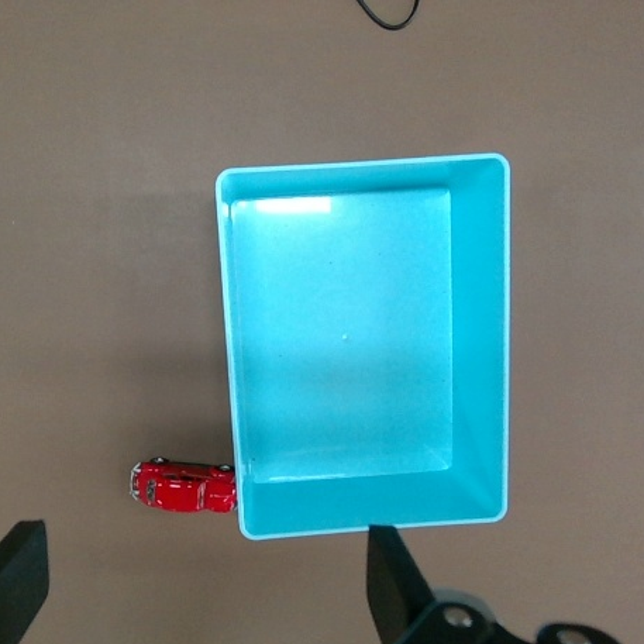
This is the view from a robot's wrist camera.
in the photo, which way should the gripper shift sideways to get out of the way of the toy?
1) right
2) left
1
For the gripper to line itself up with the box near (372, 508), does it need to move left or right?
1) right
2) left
1
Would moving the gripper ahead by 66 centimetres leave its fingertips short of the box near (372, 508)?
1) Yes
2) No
2
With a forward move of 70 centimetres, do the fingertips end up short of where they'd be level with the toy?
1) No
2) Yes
1
